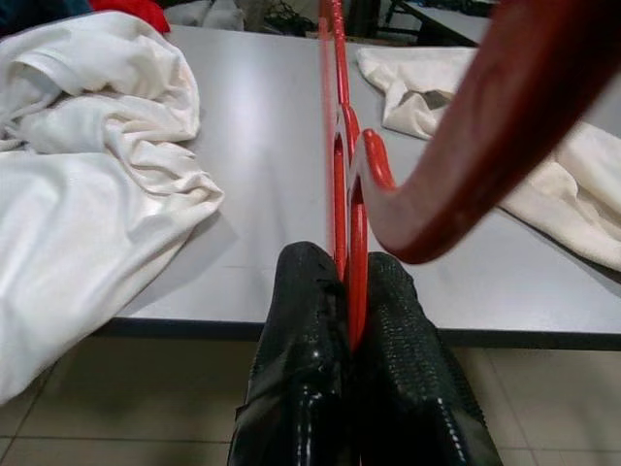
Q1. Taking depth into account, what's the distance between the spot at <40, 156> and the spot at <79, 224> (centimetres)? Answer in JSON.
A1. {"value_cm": 6.3}

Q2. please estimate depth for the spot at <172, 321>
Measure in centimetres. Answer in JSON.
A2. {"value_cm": 19.1}

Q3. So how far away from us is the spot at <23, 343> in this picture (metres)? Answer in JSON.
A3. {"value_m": 0.166}

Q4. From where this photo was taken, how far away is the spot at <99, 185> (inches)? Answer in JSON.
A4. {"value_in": 8.9}

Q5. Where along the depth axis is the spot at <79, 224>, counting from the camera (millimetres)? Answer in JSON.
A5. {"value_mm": 205}

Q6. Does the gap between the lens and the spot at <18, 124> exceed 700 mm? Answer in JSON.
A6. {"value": false}

